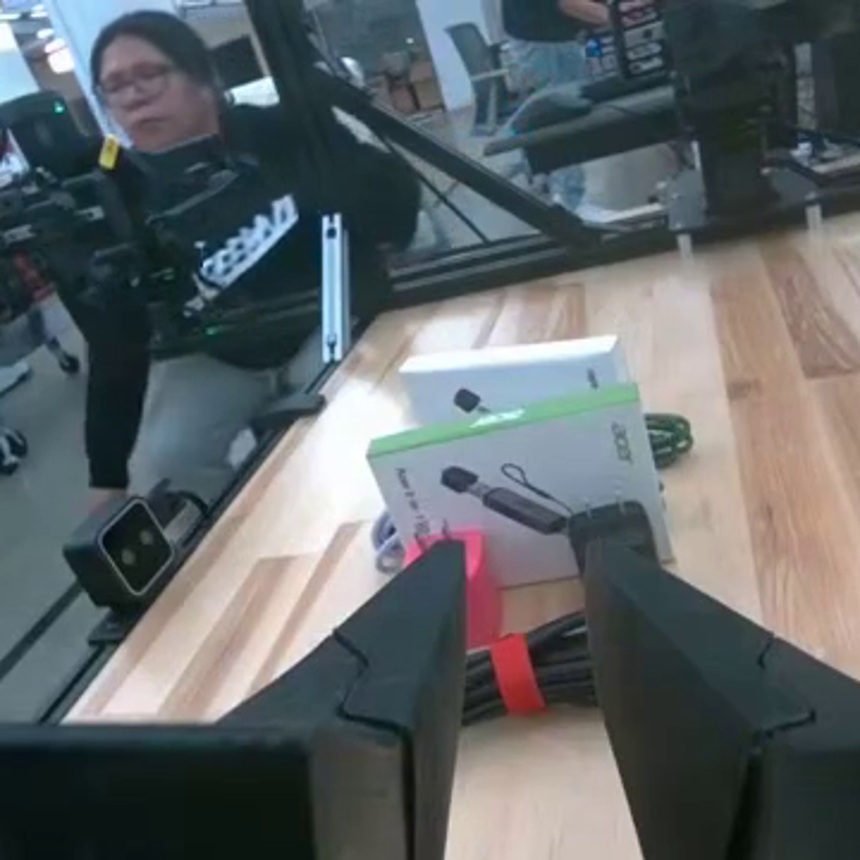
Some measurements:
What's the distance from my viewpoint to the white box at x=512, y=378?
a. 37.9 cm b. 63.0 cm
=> a. 37.9 cm
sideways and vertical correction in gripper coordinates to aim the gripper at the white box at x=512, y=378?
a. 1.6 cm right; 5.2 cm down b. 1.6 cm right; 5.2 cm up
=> a. 1.6 cm right; 5.2 cm down
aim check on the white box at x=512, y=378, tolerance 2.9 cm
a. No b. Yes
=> a. No
